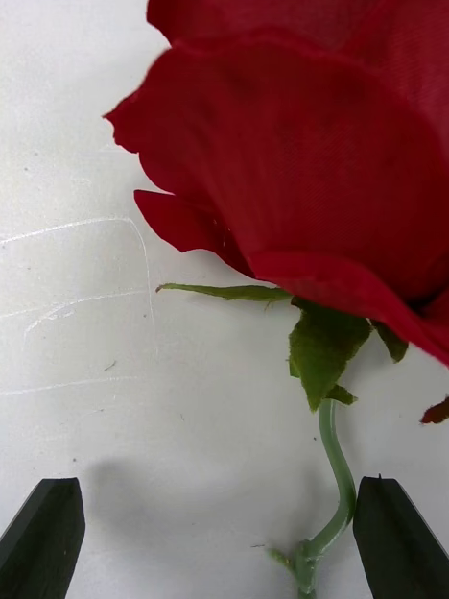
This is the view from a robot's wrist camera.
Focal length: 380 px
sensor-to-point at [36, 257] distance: 111 millimeters
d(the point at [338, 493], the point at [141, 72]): 139 millimeters
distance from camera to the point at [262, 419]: 113 millimeters
